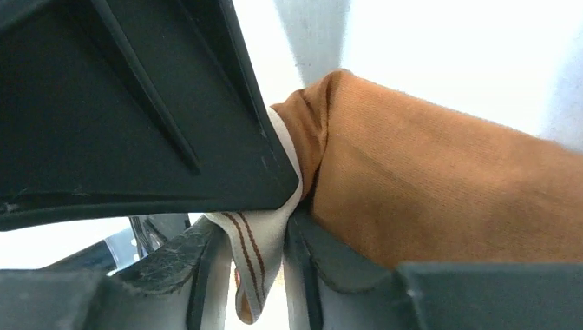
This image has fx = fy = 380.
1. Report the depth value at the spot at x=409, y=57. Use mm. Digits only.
98
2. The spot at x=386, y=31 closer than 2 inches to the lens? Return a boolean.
false
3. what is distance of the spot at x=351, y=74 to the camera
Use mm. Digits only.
114
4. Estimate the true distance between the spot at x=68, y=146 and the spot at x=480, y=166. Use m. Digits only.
0.090
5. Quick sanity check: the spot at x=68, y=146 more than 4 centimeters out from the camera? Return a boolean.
true
